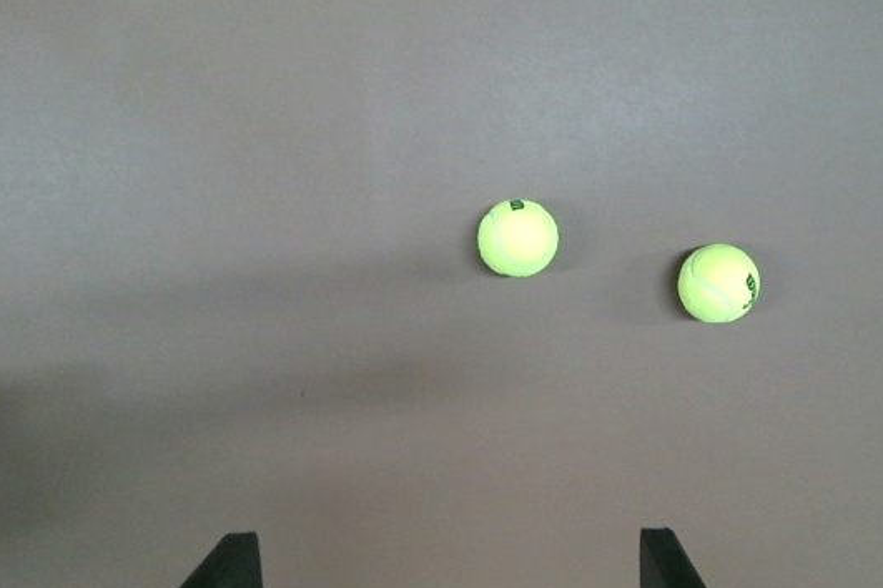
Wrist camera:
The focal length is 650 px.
The real width of the tennis ball seen at (719, 274) is roughly 6.4cm.
